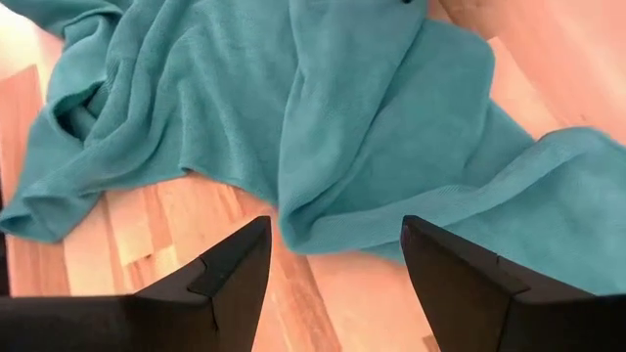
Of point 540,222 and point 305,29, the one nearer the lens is point 540,222.
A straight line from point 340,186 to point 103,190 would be 18.4 cm long.
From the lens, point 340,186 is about 20.7 cm away.
